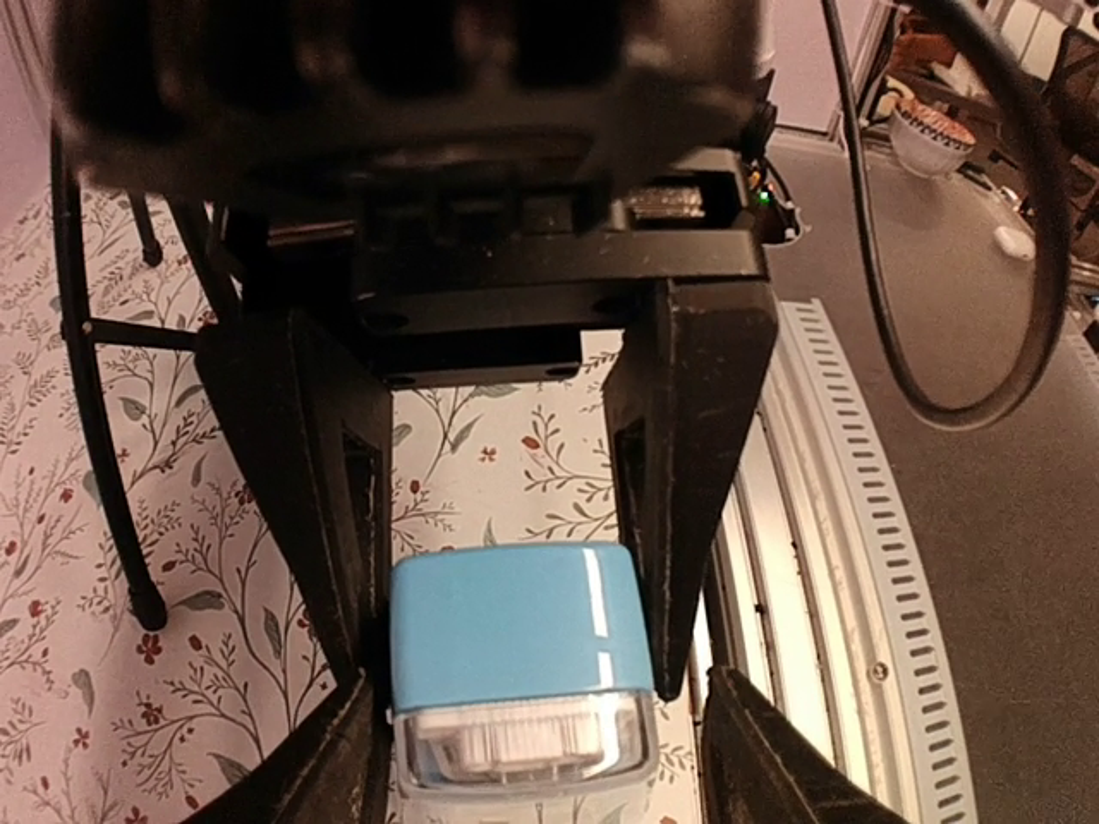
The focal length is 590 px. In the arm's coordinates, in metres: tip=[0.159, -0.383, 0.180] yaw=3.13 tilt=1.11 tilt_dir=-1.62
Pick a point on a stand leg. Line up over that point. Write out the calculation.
Stand leg: at (146, 601)
Going straight down, the gripper lands at: (546, 699)
Gap right in the picture ≈ -0.192 m
Gap up in the picture ≈ 0.052 m
Picture right, in the arm's axes = (cos(yaw), sin(yaw)) = (cos(3.13), sin(3.13)) = (-1.000, 0.012)
Picture up, in the arm's axes = (-sin(yaw), cos(yaw)) = (-0.012, -1.000)
Move = gap right · picture right + gap up · picture up = -0.192 · (-1.000, 0.012) + 0.052 · (-0.012, -1.000) = (0.191, -0.054) m
Goal = tip + move = (0.159, -0.383) + (0.191, -0.054) = (0.350, -0.437) m
Distance to move = √(0.191² + (-0.054)²) = 0.198 m
Lined up to begin with (within 0.02 m)? 0.198 ≥ 0.02, so no
